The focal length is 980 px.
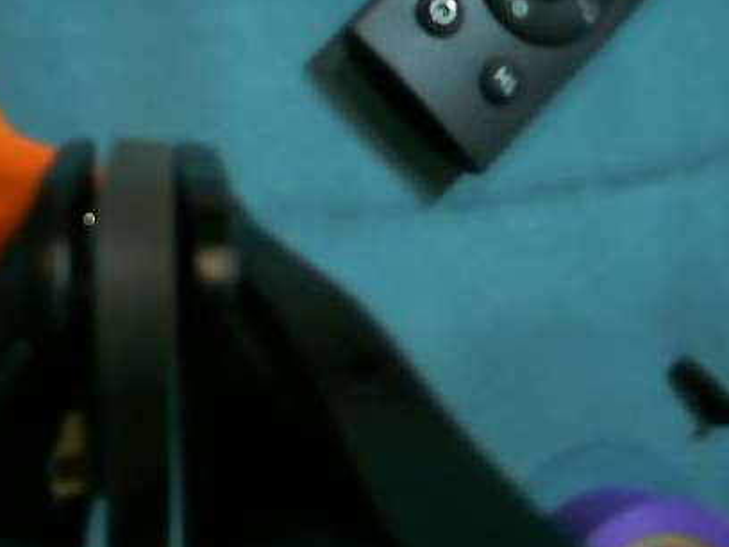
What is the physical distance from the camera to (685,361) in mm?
234

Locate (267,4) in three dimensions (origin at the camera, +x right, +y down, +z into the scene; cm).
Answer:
(-2.0, -5.3, 19.3)

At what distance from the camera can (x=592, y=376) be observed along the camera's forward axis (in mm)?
225

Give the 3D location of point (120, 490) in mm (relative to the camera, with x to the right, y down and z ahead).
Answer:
(-24, 22, 94)

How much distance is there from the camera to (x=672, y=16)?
0.778 ft

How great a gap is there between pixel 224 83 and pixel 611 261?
0.095m

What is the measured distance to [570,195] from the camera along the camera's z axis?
0.736 feet

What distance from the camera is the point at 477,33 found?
0.204 metres

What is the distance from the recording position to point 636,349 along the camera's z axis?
23.0 centimetres

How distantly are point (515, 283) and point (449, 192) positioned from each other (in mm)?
24

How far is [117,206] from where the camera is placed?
0.097m

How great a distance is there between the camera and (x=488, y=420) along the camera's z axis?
0.214 meters

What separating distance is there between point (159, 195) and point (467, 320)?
120 mm

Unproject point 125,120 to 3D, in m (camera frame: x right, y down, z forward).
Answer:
(-0.045, -0.029, 0.179)

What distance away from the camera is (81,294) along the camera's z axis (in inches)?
3.73

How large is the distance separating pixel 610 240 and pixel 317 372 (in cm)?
15.8
